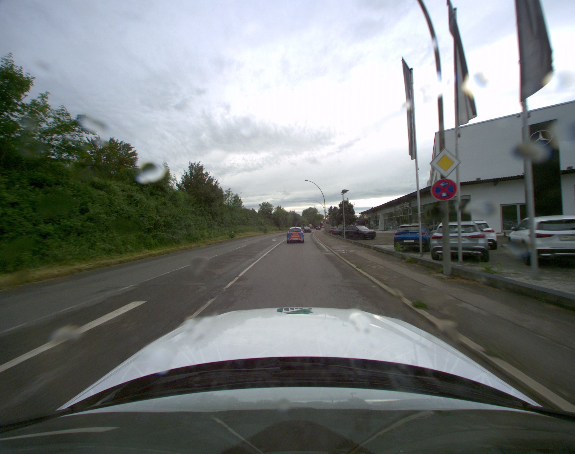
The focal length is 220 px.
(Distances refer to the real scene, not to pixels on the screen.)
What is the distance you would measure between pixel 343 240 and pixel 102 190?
19521mm

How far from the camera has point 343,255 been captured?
10.7 metres

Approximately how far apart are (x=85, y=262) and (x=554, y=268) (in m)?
17.9

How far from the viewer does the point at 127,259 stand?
1088cm

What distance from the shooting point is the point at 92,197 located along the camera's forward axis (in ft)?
41.8

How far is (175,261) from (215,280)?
5357mm

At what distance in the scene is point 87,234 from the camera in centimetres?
1167

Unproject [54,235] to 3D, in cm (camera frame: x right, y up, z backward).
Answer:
(-1090, -46, -989)

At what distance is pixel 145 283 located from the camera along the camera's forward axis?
6192 millimetres

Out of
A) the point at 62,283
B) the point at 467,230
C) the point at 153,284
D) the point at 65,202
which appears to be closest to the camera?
the point at 153,284

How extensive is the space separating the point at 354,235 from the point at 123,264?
21542mm

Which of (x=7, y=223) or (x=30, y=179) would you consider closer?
(x=7, y=223)

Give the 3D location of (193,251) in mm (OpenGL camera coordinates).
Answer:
(-6718, -1755, -14686)

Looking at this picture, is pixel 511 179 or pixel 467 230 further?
pixel 511 179

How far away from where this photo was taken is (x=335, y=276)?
256 inches

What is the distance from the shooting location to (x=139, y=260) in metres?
11.4

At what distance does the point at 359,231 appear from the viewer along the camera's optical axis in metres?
24.4

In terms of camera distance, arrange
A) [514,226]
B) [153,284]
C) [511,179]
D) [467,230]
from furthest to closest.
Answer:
[511,179] > [514,226] > [467,230] > [153,284]

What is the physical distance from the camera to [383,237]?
23.5 m

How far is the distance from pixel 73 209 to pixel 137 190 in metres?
8.31

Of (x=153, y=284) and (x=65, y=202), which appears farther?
(x=65, y=202)

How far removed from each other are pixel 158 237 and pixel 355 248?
14.6 metres

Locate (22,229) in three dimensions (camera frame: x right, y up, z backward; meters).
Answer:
(-11.05, -0.16, -8.83)
